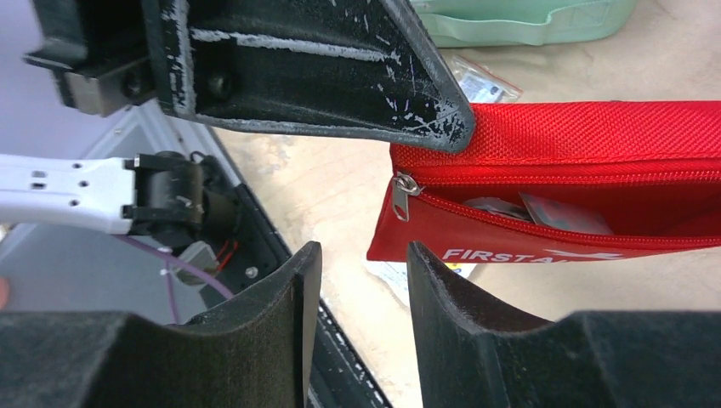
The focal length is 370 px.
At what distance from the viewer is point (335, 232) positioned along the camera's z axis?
1.433ft

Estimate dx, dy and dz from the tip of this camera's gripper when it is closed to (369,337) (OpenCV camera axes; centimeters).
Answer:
(0.4, 12.2, 24.7)

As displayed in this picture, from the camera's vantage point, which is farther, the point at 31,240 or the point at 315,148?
the point at 31,240

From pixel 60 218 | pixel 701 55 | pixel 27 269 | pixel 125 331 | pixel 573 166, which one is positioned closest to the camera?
pixel 125 331

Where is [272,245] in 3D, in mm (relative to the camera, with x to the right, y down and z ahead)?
(-117, 43, 455)

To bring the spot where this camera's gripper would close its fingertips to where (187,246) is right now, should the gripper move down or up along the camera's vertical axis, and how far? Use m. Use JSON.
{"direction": "down", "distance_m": 0.028}

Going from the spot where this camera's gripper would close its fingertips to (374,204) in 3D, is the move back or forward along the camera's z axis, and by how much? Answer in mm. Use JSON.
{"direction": "forward", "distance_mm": 277}

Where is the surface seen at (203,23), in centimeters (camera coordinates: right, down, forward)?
(-4.0, -4.6, 8.9)

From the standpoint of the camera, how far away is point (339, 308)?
16.33 inches

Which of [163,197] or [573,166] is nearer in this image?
[573,166]

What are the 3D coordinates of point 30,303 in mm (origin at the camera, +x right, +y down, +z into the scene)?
(-539, 149, 583)

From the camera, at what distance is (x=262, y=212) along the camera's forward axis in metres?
0.473

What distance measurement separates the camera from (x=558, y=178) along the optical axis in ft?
0.373

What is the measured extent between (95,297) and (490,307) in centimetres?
63.6

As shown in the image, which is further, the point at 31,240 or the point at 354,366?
the point at 31,240

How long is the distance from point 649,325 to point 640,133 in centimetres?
10.1

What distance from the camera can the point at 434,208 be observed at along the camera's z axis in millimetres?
135

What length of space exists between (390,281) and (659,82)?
12.92 inches

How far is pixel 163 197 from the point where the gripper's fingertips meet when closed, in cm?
28.2

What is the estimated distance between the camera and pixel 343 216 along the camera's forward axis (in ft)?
1.436

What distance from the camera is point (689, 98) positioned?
1.118ft

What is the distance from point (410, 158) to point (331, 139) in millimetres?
356

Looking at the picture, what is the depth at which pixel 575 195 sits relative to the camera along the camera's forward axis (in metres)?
0.129

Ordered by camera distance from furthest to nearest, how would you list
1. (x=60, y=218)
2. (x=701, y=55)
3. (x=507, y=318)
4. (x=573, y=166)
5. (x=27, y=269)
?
(x=27, y=269), (x=701, y=55), (x=60, y=218), (x=573, y=166), (x=507, y=318)

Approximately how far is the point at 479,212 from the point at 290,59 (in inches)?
3.18

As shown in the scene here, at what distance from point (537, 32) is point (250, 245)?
0.395 m

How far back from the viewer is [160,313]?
491 millimetres
